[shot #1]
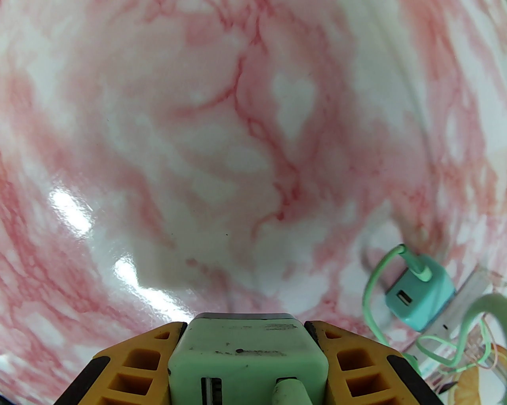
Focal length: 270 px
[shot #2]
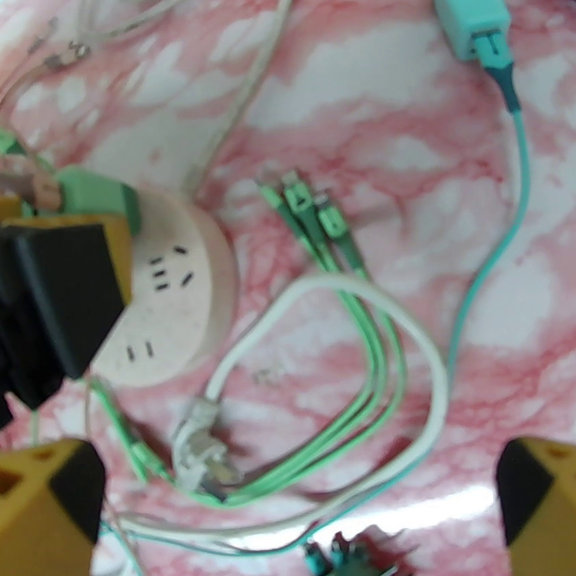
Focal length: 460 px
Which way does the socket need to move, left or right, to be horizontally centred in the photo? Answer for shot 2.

Right

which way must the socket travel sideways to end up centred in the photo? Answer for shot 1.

Left

